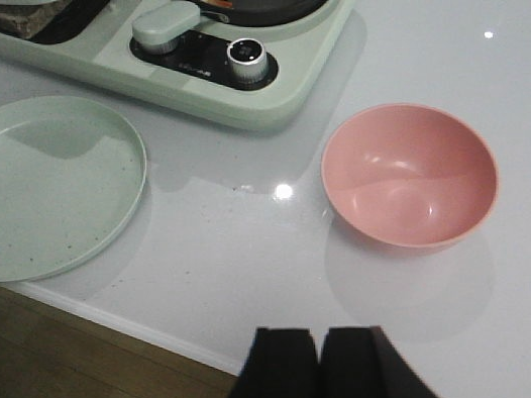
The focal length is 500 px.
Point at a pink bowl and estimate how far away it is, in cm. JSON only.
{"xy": [410, 176], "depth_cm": 42.1}
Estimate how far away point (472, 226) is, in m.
0.36
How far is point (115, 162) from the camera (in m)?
0.44
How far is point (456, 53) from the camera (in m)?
0.53
